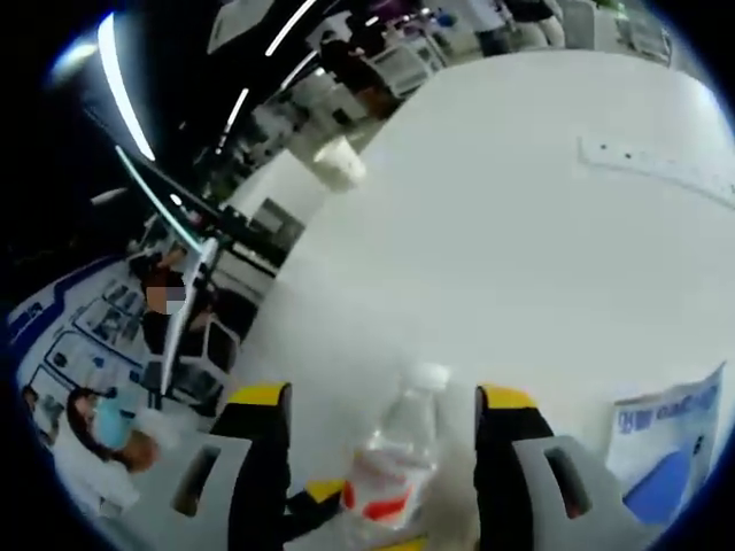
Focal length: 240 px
Q1. If I drew a straight line from the spot at (531, 281) to the spot at (532, 421), how long would it be? Give it in centimetres. A rough figure will do.
A1. 13

Q2. If I drew a straight line from the spot at (527, 216) to the spot at (255, 374), how long would it be? Give it in centimetres. A rough figure will do.
A2. 42

Q3. If I drew a straight line from the spot at (190, 357) to the spot at (350, 102), how long would it be? Give it in centimetres. A rough figure will do.
A3. 417

Q4. Let me know the depth of the spot at (531, 281). Give it in centimetres. A rough figure will do.
A4. 17

Q5. Pick the nearer of the spot at (255, 374) and the spot at (527, 216).
A5. spot at (527, 216)

